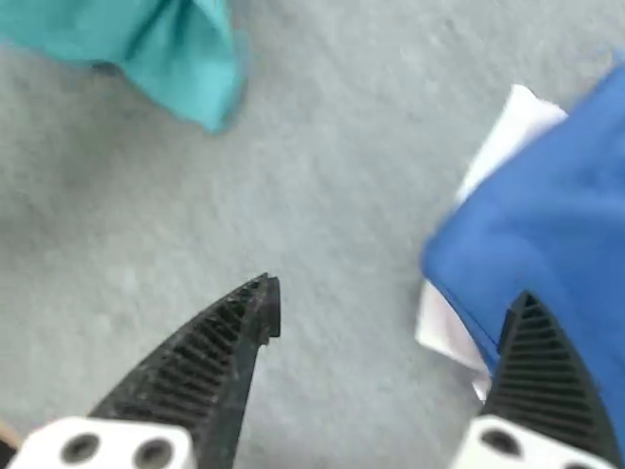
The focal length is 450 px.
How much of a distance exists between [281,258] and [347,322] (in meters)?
0.053

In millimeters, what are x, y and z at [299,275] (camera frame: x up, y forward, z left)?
(-23, 247, 7)

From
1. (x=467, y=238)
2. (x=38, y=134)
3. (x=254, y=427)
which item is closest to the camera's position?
(x=467, y=238)

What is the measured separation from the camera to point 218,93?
0.743 ft

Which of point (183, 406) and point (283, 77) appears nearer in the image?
point (183, 406)

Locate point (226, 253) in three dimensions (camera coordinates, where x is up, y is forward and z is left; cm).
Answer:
(-1.0, 24.1, 4.6)

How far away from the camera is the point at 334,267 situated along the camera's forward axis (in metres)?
0.248

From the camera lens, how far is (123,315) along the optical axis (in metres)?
0.241

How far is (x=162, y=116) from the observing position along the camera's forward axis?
227mm

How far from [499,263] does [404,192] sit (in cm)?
7.6

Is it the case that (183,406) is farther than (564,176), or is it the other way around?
(564,176)

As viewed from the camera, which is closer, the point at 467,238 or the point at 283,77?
the point at 467,238

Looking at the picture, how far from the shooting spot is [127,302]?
0.788 feet

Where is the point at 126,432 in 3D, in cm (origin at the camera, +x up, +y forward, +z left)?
(-3.2, 7.4, 3.1)

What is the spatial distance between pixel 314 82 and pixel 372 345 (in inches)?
5.87

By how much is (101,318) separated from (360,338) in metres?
0.142

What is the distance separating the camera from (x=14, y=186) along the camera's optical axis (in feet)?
0.739

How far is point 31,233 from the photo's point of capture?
22.9 cm

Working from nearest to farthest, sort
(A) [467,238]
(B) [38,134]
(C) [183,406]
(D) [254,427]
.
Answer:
(C) [183,406] → (A) [467,238] → (B) [38,134] → (D) [254,427]

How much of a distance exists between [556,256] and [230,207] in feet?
0.508

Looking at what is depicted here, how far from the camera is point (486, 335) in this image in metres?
0.188

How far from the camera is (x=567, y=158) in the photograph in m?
0.189
